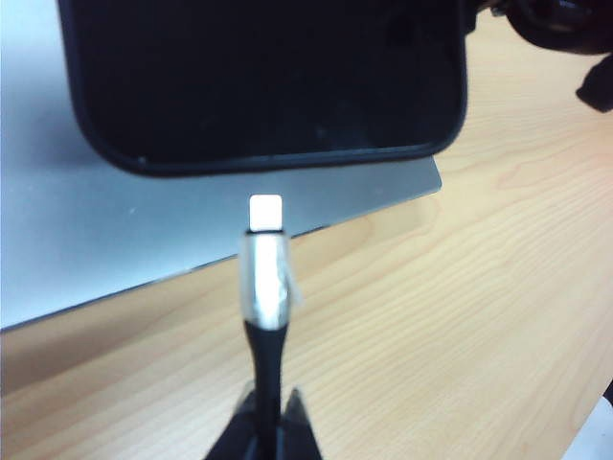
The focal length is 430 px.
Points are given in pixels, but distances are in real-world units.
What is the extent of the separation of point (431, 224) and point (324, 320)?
0.109 m

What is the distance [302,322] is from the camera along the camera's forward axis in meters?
0.198

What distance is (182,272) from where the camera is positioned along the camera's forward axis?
0.497 ft

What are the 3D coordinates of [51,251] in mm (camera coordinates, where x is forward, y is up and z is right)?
(127, -6, -77)

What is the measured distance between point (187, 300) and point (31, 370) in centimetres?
5.4

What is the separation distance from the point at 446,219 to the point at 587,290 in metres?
0.193

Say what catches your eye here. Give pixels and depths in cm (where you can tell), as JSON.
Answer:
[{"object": "charging cable", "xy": [263, 287]}, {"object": "phone", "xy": [268, 77], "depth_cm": 7.9}]

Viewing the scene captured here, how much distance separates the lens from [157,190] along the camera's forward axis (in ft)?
0.498

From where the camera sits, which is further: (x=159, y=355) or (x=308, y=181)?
(x=308, y=181)

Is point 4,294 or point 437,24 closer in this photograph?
point 437,24

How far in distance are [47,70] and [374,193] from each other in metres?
0.146

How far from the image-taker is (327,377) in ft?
0.651

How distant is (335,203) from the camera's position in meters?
0.203

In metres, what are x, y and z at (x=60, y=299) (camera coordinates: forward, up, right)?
(0.126, -0.020, -0.073)

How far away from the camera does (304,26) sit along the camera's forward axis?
0.082 metres

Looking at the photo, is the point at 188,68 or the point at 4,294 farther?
the point at 4,294

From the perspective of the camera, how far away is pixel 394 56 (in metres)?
0.089

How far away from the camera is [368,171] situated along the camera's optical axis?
22.2 centimetres
